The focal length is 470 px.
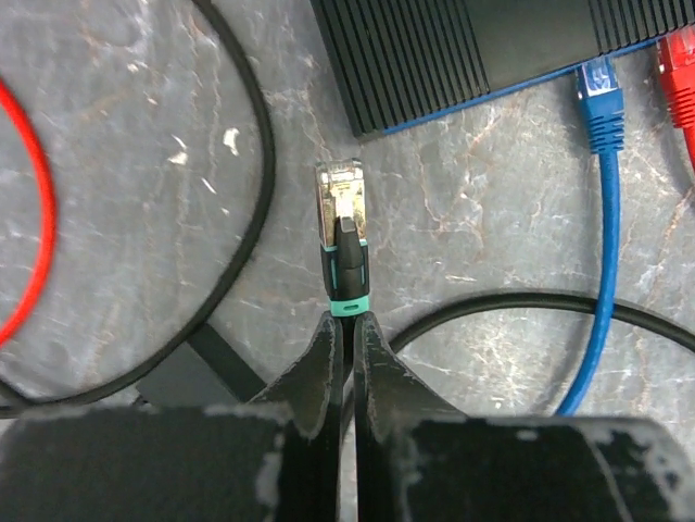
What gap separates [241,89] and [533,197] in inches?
5.12

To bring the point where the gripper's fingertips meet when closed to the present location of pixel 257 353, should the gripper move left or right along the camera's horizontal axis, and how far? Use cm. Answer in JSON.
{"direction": "left", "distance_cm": 4.3}

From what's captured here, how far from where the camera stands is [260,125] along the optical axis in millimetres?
198

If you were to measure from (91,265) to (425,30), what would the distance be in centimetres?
17.8

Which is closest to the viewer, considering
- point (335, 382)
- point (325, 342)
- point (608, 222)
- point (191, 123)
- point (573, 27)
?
point (335, 382)

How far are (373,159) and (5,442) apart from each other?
177mm

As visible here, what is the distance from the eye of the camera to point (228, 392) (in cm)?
20.0

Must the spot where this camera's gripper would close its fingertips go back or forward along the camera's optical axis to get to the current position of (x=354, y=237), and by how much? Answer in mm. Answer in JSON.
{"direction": "back", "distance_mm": 23}

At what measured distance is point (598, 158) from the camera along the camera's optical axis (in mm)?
177

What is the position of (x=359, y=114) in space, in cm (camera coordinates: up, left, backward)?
(5.2, -0.5, -16.8)

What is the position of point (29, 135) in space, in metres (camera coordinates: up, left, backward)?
(0.055, 0.140, -0.209)

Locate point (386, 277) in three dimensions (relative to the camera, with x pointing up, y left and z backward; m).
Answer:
(-0.007, -0.017, -0.206)

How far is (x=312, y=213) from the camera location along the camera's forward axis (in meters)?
0.205

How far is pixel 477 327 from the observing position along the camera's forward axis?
0.673 feet

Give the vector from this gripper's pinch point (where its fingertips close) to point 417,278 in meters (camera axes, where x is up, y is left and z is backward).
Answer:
(0.011, -0.029, -0.055)

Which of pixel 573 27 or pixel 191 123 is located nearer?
pixel 573 27

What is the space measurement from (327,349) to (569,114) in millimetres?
145

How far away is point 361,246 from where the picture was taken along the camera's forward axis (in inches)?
5.08

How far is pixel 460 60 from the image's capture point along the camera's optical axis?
163 millimetres

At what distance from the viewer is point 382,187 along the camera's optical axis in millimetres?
199

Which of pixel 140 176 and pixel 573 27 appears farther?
pixel 140 176

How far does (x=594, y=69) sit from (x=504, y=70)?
0.114 feet

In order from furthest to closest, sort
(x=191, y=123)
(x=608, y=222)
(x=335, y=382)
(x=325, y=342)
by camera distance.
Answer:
(x=191, y=123) > (x=608, y=222) > (x=325, y=342) > (x=335, y=382)

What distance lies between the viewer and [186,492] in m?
0.030

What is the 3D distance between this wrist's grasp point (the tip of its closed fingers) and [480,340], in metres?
0.083

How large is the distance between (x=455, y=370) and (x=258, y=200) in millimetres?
115

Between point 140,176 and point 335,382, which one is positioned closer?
point 335,382
